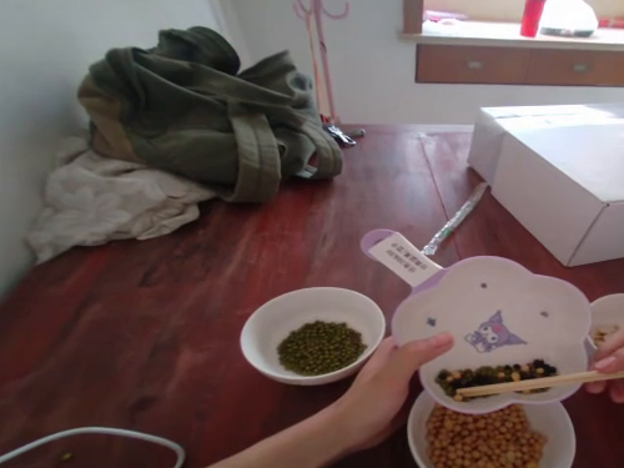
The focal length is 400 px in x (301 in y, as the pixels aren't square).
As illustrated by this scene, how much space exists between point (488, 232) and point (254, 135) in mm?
352

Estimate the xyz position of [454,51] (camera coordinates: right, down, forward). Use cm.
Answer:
(56.7, -97.0, 162.5)

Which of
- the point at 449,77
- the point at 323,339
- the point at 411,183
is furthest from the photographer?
the point at 449,77

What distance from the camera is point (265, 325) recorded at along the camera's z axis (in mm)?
369

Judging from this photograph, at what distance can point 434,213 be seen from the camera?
1.842 feet

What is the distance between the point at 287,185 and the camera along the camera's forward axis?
660 mm

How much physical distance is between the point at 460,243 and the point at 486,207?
11.8cm

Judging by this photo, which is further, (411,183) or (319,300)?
(411,183)

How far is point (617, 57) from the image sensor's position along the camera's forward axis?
5.079ft

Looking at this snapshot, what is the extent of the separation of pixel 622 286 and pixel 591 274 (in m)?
0.040

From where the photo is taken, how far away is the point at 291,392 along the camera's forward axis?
35.5 cm

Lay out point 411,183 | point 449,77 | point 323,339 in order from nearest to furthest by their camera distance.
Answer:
point 323,339 → point 411,183 → point 449,77

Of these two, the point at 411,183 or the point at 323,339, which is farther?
the point at 411,183

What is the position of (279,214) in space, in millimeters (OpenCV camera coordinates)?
(-41, -34, 598)

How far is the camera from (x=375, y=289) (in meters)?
0.445

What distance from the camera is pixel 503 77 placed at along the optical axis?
1620mm

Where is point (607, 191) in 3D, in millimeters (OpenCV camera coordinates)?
(305, -66, 361)

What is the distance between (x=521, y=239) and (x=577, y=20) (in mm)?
1797

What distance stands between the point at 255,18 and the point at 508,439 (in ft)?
5.606

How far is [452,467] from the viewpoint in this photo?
0.244 metres

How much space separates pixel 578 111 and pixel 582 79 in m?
1.467

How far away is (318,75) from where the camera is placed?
62.38 inches
